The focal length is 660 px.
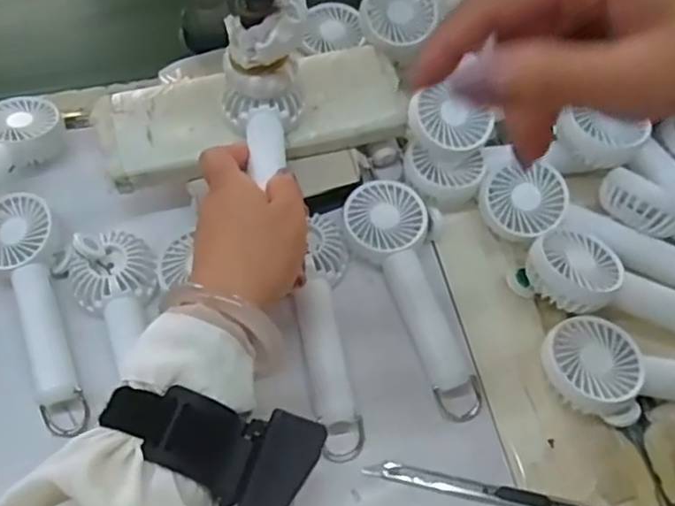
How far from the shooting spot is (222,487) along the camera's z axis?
30.2cm

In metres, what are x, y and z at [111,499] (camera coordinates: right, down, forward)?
(-0.091, 0.099, 0.260)

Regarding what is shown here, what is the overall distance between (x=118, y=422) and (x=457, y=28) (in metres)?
0.22

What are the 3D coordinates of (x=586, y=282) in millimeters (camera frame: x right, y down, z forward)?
(154, 18, 421)

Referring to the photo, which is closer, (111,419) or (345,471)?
(111,419)

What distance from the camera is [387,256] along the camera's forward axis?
445 millimetres

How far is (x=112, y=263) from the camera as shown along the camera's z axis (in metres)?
0.43

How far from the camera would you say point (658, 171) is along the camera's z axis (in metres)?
0.48

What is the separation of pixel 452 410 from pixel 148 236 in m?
0.25

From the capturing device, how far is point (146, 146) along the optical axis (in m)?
0.44

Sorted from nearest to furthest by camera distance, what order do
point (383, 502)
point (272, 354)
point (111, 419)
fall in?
point (111, 419) → point (272, 354) → point (383, 502)

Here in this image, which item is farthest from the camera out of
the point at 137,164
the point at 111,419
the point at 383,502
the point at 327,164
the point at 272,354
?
the point at 327,164

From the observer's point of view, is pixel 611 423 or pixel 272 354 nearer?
pixel 272 354

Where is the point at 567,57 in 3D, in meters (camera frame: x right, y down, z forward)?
(0.070, -0.060, 0.207)

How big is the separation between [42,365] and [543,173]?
353 mm

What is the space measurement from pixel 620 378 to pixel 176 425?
0.866 feet

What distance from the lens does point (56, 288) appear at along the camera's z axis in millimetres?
434

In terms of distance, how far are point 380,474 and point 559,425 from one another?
11.5cm

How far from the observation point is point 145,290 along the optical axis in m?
0.43

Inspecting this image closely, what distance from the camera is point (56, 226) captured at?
443 millimetres

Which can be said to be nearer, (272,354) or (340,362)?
(272,354)

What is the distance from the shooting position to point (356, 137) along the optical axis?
1.540 ft

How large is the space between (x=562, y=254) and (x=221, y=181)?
222 mm
